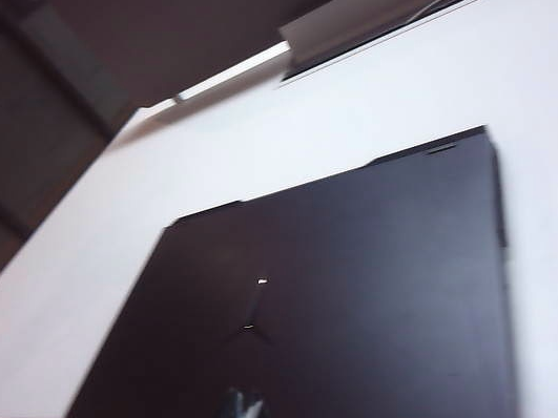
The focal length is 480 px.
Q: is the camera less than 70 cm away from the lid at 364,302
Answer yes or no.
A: yes
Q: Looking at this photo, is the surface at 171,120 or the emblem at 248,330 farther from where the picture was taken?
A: the surface at 171,120
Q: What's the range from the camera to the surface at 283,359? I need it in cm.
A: approximately 32.0 cm
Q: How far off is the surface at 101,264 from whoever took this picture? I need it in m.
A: approximately 0.651 m
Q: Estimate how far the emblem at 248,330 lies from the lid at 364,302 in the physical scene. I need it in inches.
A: approximately 3.8 in
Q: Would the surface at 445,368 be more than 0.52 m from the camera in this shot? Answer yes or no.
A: no
